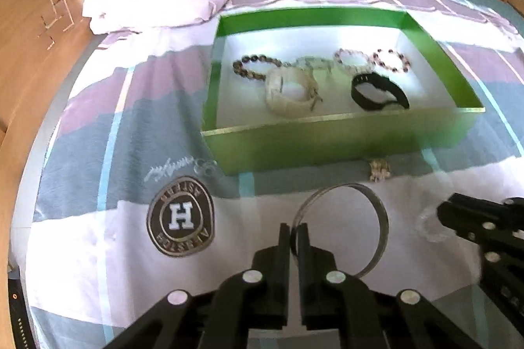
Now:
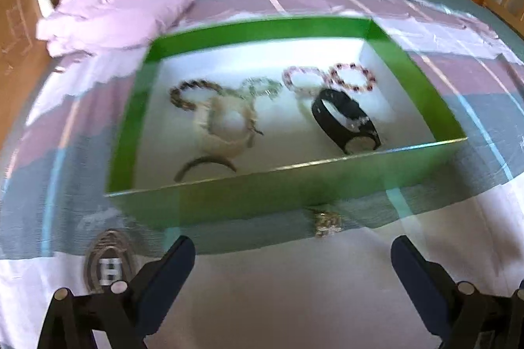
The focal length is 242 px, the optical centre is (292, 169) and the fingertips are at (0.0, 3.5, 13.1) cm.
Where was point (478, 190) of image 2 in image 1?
[496, 159]
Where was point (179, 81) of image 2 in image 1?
[241, 55]
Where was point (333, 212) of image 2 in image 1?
[383, 161]
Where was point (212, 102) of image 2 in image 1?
[280, 70]
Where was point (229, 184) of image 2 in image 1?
[304, 130]
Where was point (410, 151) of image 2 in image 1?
[440, 114]
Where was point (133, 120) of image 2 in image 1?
[214, 82]
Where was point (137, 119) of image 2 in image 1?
[216, 81]
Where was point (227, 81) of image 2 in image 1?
[283, 58]
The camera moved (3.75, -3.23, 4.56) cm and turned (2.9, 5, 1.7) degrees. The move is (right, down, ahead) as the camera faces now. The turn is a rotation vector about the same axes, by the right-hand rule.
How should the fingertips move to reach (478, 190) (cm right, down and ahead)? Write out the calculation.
Same point in image 1: (496, 159)
Lens distortion: too large to triangulate
Depth by eye ≈ 21.3 cm
Right of the camera ≈ 21.2 cm
Down from the camera ≈ 2.4 cm
From the fingertips = (right, down, depth) - fingertips = (21.2, 2.4, 21.3) - (0.0, 3.5, 13.1) = (21.2, -1.1, 8.2) cm
Is that point where the fingertips would close? no
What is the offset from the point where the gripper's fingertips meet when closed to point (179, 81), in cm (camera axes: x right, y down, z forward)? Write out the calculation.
Same point in image 1: (241, 55)
Lens distortion: too large to triangulate
Depth by eye ≈ 26.5 cm
Right of the camera ≈ -14.2 cm
Down from the camera ≈ -11.1 cm
From the fingertips = (right, down, depth) - fingertips = (-14.2, -11.1, 26.5) - (0.0, 3.5, 13.1) = (-14.2, -14.6, 13.4) cm
Is that point where the fingertips would close? no
